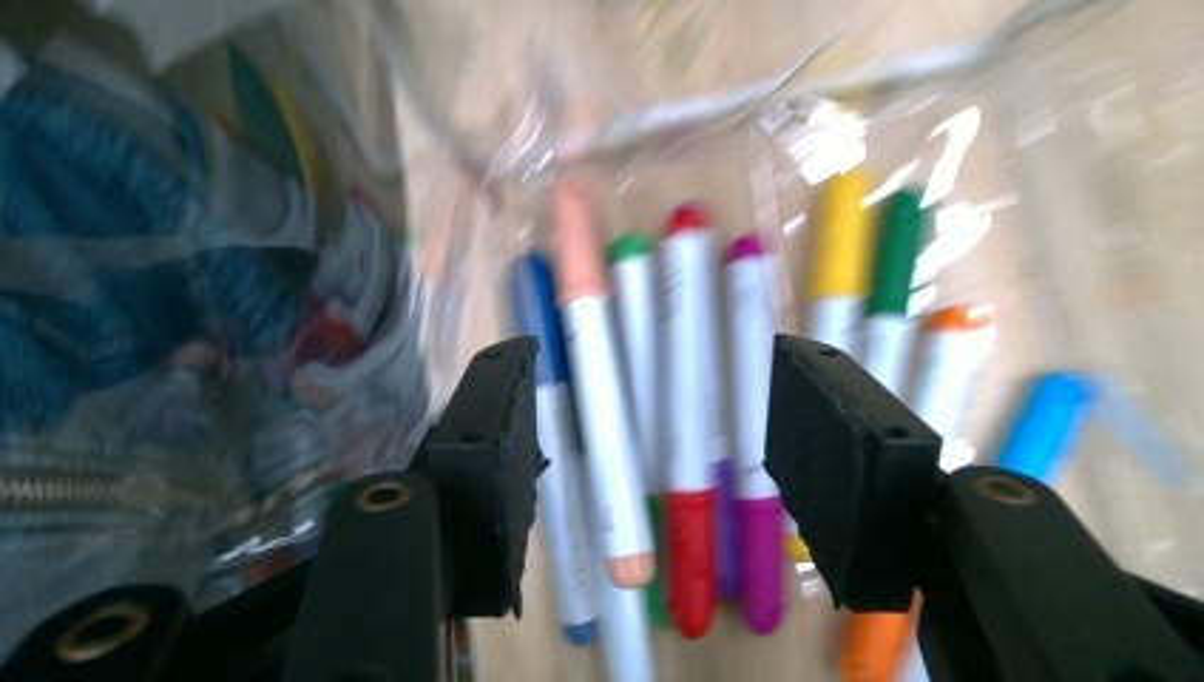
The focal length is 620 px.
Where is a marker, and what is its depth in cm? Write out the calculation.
Position in the image: (563, 515)
Edges: (531, 254), (579, 643)
Size in pixels = √((579 - 531)² + (643 - 254)²) = 392 px
Real size ≈ 13.4 cm
Distance from the camera = focal length · real size / size in pixels = 620 · 13.4 / 392 = 21.2 cm
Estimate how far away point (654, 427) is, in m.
0.211
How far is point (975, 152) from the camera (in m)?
0.225
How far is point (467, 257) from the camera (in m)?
0.227
